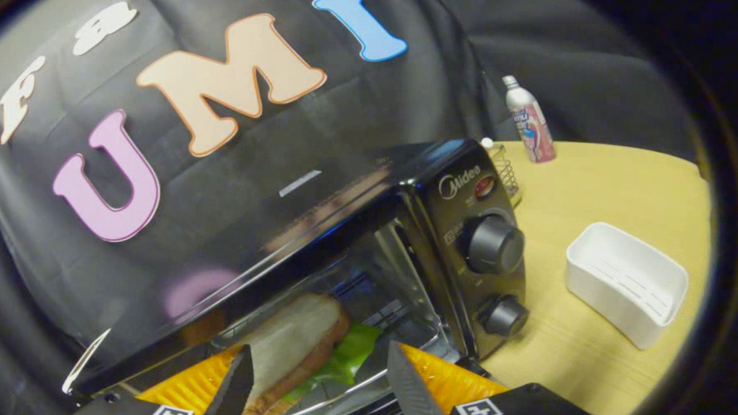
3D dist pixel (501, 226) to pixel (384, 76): 26.4 inches
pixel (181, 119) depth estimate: 18.2 inches
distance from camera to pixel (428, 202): 4.5 inches
